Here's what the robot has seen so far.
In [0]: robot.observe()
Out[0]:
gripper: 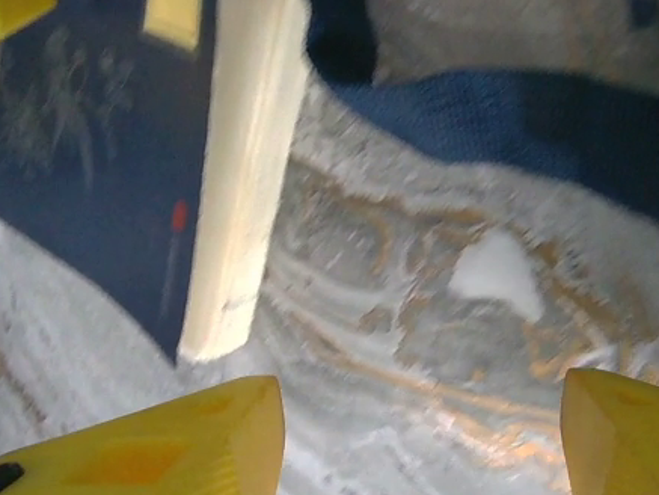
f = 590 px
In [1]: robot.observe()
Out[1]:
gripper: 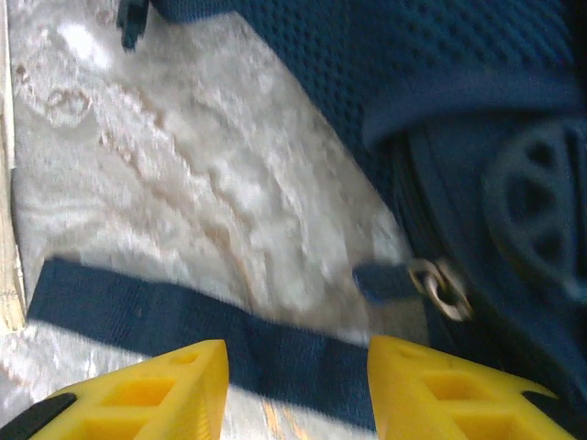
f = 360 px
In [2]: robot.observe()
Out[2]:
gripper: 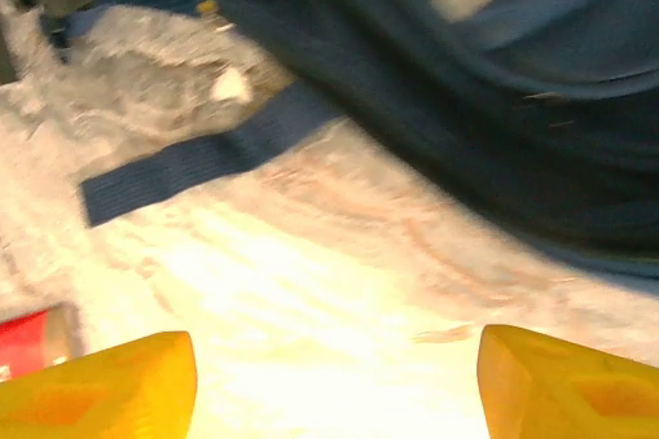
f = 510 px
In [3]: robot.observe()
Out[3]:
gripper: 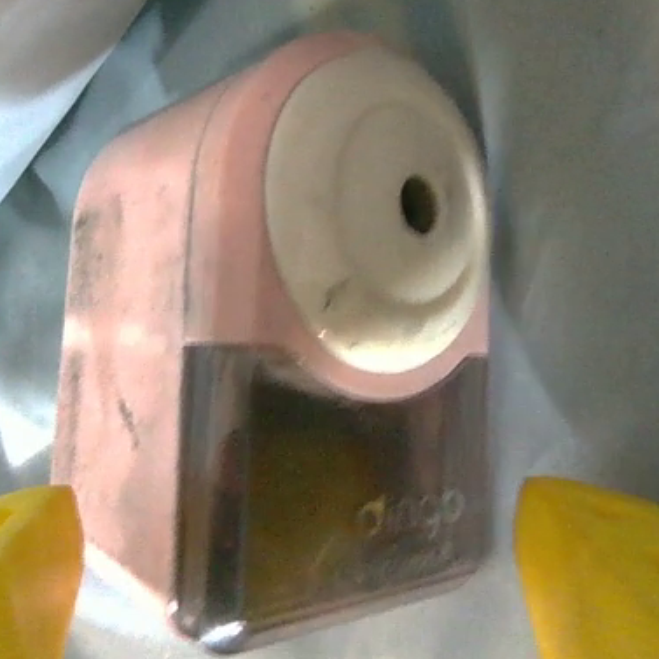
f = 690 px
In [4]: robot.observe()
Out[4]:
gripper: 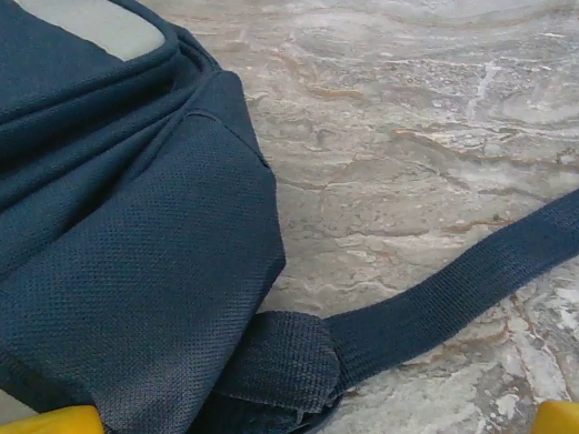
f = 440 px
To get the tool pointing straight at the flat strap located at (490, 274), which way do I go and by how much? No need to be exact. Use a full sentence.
In the wrist camera view, aligning the jaws with the flat strap located at (490, 274) takes a move of 61 millimeters right and 2 millimeters up.
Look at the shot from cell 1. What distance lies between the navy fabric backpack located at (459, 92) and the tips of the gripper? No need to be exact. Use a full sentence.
The gap between the jaw tips and the navy fabric backpack located at (459, 92) is about 73 millimeters.
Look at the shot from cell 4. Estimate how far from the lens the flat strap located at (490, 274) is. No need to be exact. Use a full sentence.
As far as I can tell, the flat strap located at (490, 274) is 152 millimeters from the camera.
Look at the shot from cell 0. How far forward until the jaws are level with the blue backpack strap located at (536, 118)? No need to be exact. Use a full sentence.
Depth-wise, along the approach, the blue backpack strap located at (536, 118) lies in front of the fingers by 46 millimeters.
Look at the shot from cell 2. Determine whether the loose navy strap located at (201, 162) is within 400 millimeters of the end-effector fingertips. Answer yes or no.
Yes
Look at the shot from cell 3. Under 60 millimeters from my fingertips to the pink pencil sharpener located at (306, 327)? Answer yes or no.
Yes
